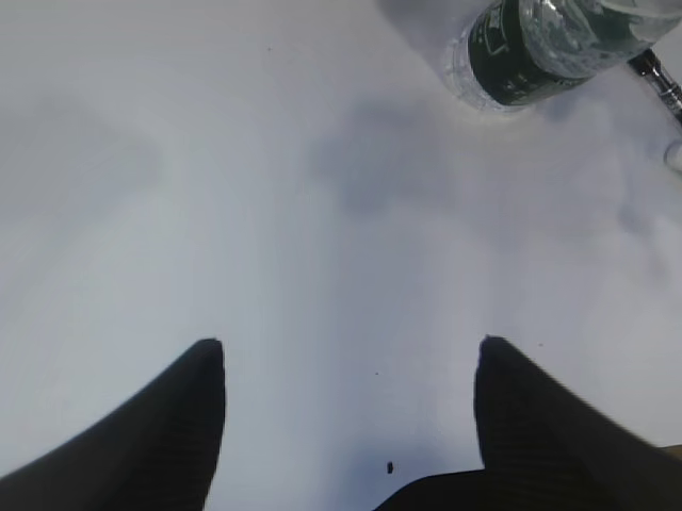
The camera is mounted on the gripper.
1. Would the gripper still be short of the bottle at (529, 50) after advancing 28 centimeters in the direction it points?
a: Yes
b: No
b
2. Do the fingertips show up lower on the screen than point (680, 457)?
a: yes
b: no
b
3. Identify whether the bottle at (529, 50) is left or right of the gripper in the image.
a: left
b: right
b
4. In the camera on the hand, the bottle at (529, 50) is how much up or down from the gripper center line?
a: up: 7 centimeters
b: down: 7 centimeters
a
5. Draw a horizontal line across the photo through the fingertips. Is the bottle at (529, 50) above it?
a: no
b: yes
b
